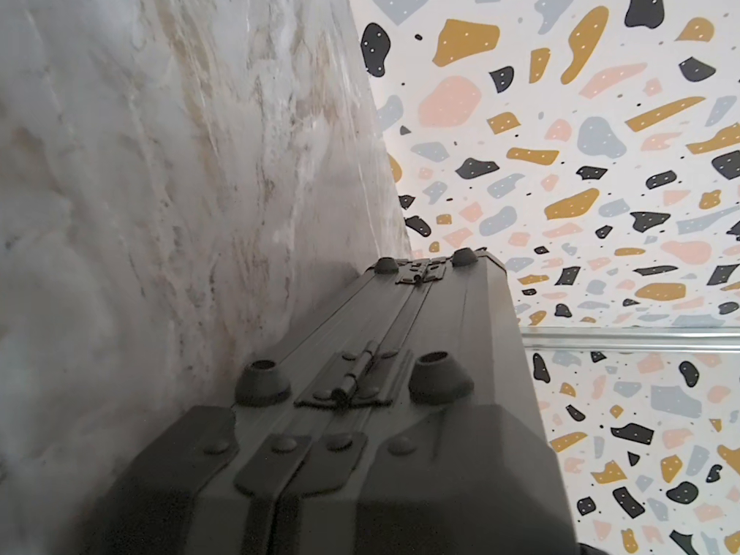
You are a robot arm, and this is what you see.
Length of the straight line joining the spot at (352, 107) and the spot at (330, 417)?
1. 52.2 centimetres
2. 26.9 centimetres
2
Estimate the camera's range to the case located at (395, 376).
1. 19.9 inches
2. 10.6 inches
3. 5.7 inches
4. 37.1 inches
3
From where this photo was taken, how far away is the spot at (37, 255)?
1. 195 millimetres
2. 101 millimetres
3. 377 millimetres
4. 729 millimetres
2
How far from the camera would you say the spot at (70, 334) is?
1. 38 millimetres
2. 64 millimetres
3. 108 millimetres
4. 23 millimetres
3
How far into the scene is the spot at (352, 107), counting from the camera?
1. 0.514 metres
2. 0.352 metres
2
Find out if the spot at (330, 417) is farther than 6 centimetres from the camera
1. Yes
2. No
1
